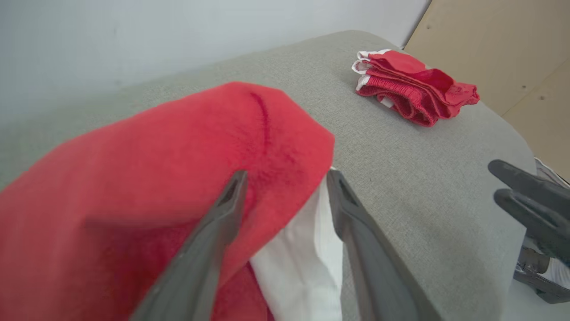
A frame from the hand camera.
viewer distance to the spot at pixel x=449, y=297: 17cm
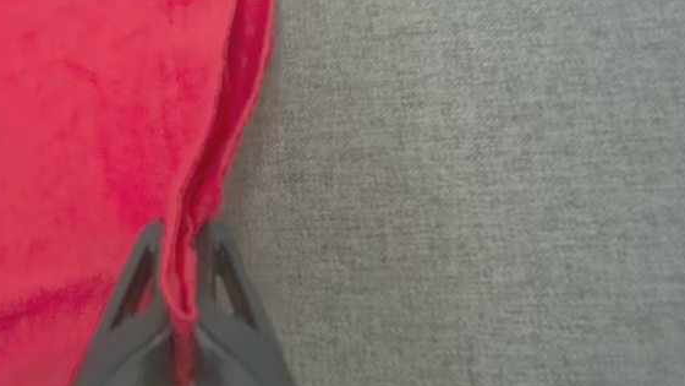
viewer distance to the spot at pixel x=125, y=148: 12cm
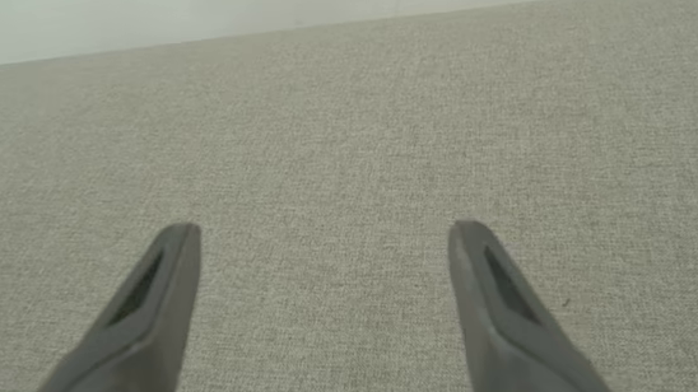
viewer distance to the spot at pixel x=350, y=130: 30cm
